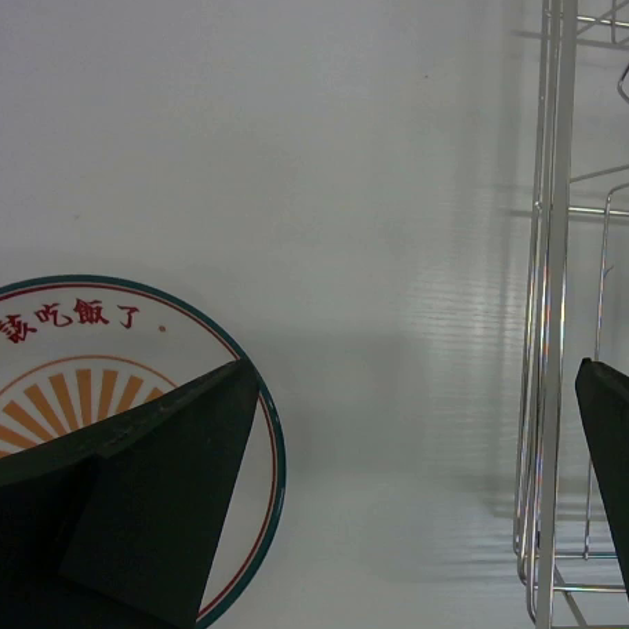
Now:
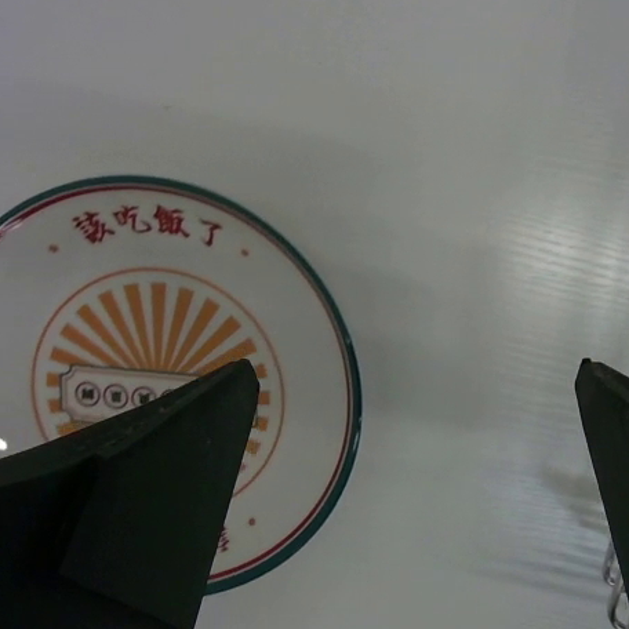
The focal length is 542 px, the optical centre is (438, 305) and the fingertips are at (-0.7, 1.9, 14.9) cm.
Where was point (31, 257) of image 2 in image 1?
out of view
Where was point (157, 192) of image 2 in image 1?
[75, 287]
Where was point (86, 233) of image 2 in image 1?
[8, 335]
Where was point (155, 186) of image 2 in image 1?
[72, 283]
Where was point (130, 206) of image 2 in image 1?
[50, 304]
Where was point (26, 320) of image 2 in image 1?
out of view
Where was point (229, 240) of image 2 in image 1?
[147, 320]
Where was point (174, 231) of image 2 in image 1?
[94, 320]
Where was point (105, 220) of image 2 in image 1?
[27, 319]
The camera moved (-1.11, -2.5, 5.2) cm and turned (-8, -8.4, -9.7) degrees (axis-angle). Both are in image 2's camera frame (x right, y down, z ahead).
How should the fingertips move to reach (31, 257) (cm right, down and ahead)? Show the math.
Same point in image 1: out of view, so can't triangulate
Estimated depth ~ 24.5 cm
Right of the camera ~ -18.7 cm
Down from the camera ~ -2.2 cm
Offset = (right, down, depth) - fingertips = (-18.7, -2.2, 24.5) - (-0.7, 1.9, 14.9) = (-18.0, -4.1, 9.6) cm
If I closed now, would that point be between the fingertips? no
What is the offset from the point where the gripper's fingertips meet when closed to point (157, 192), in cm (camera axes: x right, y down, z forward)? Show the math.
Same point in image 1: (75, 287)
Lens distortion: small, but the shift is too small to rely on once the turn is undone
Estimated depth ~ 23.4 cm
Right of the camera = (x - centre x) * depth / focal length = (157 - 438) * 23.4 / 542 = -12.1 cm
Down from the camera = (y - centre y) * depth / focal length = (192 - 305) * 23.4 / 542 = -4.9 cm
Offset = (right, down, depth) - fingertips = (-12.1, -4.9, 23.4) - (-0.7, 1.9, 14.9) = (-11.4, -6.8, 8.5) cm
If I closed now, would that point be between the fingertips? no
